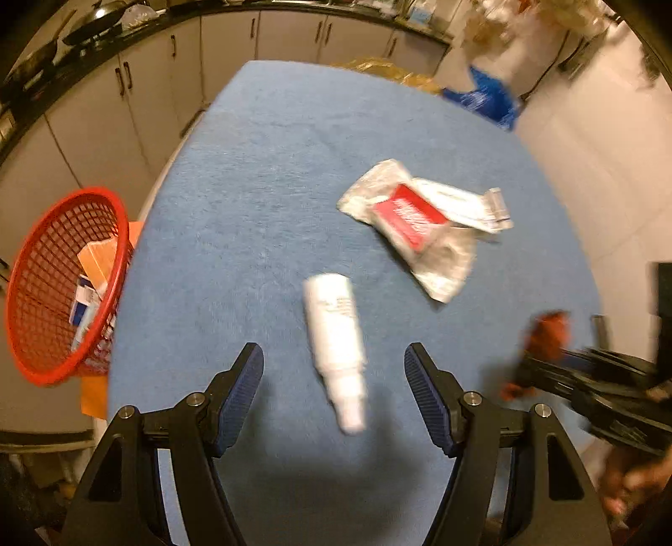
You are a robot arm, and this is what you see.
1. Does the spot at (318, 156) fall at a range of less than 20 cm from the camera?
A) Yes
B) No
B
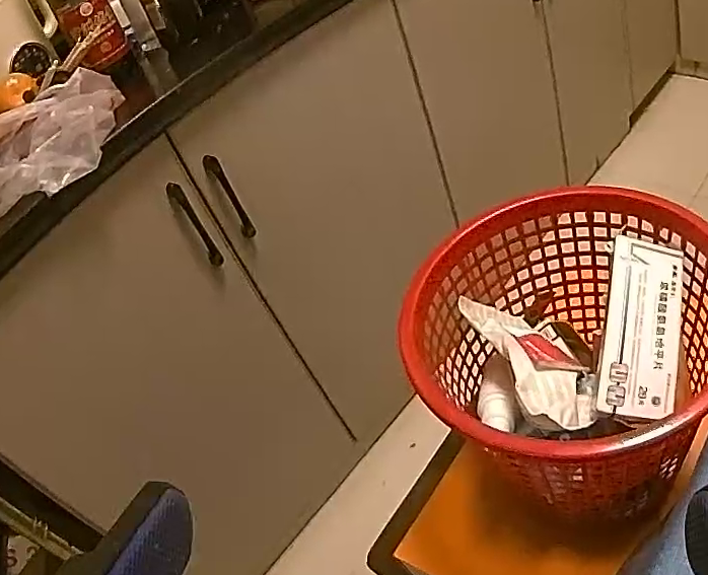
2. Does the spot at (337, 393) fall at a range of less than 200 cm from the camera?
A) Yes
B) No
A
